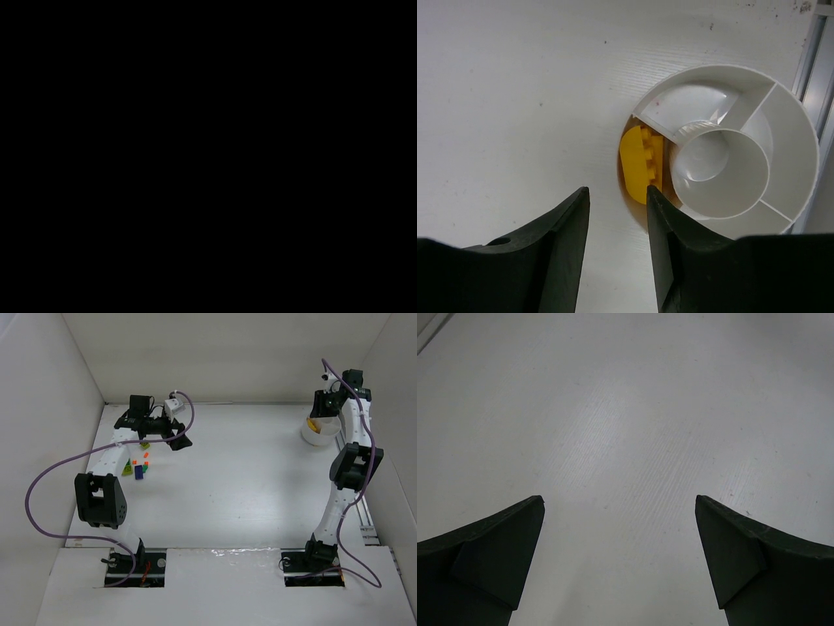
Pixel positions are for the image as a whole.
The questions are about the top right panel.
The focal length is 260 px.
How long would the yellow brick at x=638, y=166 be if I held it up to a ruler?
61 mm
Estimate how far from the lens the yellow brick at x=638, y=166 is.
202 mm
